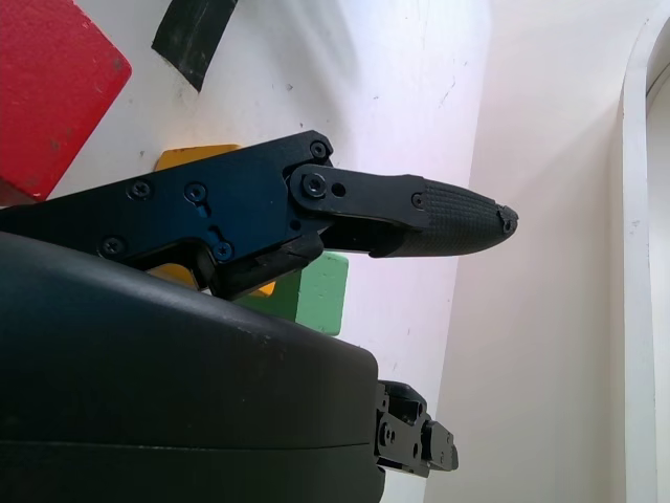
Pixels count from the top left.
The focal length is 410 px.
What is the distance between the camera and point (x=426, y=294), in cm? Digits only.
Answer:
56.9
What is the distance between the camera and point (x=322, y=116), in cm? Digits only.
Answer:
30.8
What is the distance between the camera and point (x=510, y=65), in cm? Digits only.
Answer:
84.5
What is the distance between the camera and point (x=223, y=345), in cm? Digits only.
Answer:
6.2
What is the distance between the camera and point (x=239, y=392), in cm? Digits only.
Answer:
6.4
